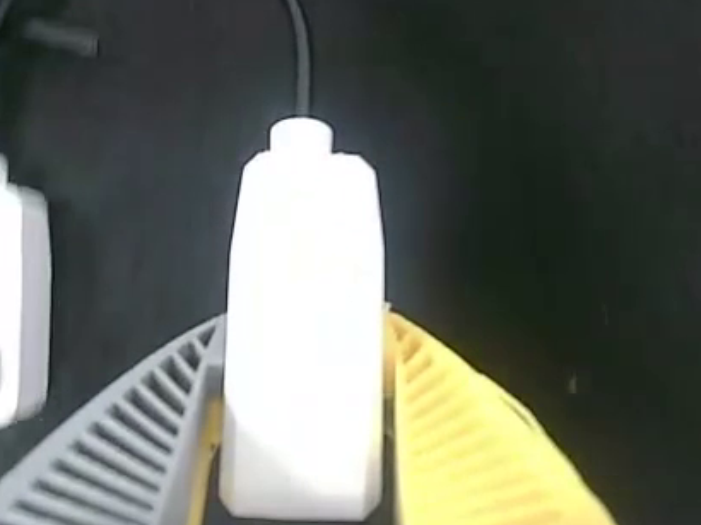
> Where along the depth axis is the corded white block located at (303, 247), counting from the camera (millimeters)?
Roughly 116 mm
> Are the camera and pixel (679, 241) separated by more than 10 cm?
Yes
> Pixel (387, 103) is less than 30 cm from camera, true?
Yes
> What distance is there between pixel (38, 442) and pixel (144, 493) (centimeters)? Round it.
Roughly 10 cm
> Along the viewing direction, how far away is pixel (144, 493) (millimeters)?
Roughly 89 mm
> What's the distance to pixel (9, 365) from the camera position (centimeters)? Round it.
Roughly 16 cm
